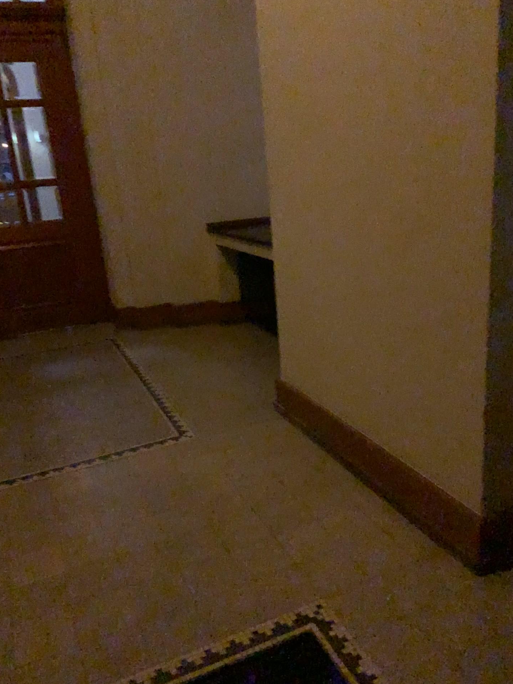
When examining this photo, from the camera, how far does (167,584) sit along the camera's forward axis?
2116 millimetres

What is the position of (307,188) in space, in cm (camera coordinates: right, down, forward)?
(25, -74, 278)

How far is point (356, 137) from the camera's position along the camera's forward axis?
7.59ft

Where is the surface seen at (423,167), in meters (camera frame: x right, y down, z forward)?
(0.58, -0.60, 1.97)

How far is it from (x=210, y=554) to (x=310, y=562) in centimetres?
39

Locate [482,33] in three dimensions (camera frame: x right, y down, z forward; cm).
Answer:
(65, -89, 164)

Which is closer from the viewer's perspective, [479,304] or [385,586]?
[479,304]

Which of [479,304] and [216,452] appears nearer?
[479,304]

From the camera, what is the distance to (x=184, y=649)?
1832 millimetres

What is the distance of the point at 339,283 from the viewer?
8.67ft

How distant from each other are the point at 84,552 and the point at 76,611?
33 cm

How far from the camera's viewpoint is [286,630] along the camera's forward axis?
1877 millimetres

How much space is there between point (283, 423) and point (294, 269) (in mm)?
903

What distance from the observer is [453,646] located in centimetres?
178

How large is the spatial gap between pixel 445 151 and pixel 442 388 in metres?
0.83

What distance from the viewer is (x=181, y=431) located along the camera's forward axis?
3334 mm

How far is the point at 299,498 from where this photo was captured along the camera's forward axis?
260 cm

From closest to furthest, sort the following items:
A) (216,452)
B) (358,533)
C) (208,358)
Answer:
(358,533) < (216,452) < (208,358)

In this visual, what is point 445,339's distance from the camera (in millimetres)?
2050

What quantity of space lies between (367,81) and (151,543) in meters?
2.01

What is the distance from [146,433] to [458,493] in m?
1.84

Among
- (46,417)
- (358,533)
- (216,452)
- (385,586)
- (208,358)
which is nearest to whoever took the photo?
(385,586)

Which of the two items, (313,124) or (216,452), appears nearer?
(313,124)
